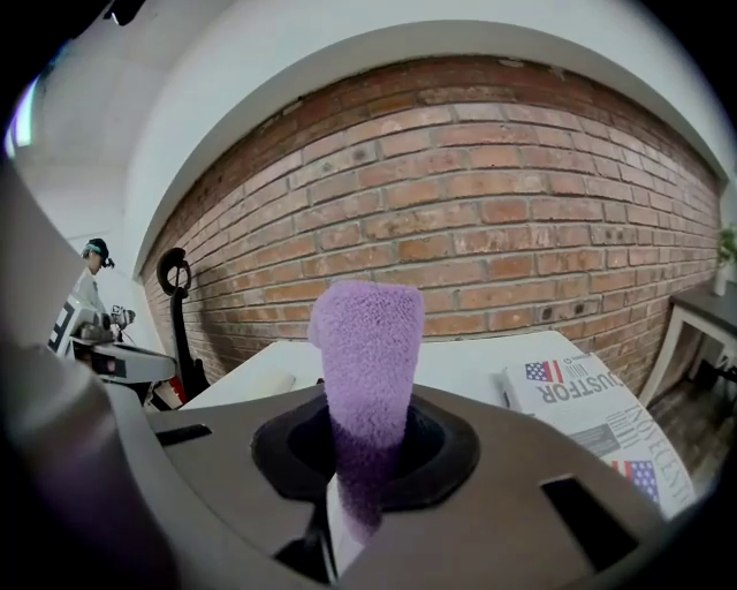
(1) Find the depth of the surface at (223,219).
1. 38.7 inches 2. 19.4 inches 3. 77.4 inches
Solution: 2
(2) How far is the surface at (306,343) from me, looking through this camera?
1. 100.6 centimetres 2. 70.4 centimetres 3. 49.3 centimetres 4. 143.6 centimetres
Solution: 3
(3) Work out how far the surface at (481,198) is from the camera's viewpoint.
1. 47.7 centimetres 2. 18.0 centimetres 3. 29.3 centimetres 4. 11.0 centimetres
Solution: 3
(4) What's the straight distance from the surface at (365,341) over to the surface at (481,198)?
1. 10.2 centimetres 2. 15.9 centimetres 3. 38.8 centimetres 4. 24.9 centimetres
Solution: 3
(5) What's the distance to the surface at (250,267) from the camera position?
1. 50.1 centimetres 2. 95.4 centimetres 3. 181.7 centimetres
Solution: 1
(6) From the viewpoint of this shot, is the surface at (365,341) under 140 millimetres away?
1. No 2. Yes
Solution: 2
